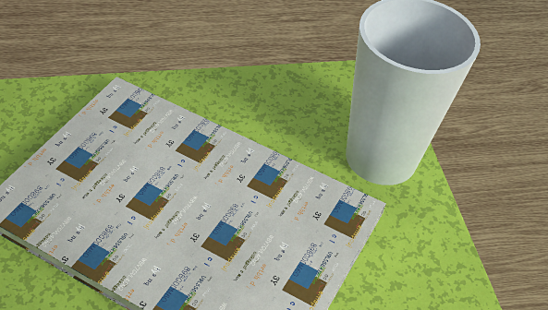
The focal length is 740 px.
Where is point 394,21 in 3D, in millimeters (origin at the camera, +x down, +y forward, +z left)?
(-85, 476, -77)

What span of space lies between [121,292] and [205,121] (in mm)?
146

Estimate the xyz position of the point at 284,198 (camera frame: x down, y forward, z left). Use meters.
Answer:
(0.028, 0.481, -0.007)

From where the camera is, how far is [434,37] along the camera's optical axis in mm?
478

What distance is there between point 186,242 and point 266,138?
0.371 feet

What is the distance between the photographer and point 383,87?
44.0cm

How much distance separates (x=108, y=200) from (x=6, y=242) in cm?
6.7

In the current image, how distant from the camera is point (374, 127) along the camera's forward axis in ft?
1.543

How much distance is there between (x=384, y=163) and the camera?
493mm

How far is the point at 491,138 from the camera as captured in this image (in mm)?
1802

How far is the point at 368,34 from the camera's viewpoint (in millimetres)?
467

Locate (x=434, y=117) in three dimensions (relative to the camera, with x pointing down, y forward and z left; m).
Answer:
(-0.023, 0.459, -0.098)

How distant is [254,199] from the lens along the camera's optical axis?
478 millimetres

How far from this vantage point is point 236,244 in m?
0.454

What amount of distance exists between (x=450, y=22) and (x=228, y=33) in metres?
1.543

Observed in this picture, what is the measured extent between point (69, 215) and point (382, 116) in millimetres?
203

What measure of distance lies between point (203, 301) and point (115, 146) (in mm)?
133

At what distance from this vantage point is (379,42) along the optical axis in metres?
0.483
